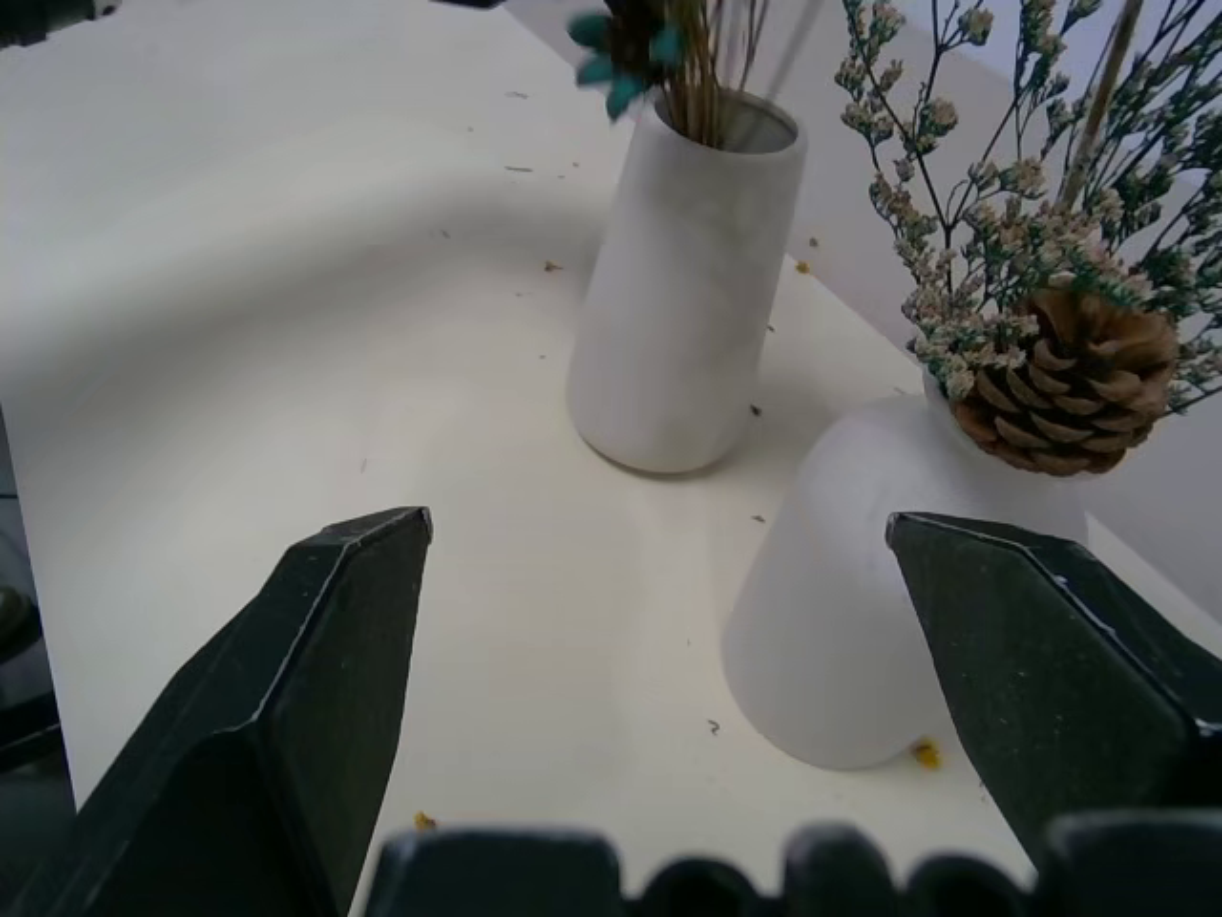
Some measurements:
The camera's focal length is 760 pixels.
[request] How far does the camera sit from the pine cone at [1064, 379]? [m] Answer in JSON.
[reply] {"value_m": 0.14}
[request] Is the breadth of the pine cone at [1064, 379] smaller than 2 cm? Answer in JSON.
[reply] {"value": false}
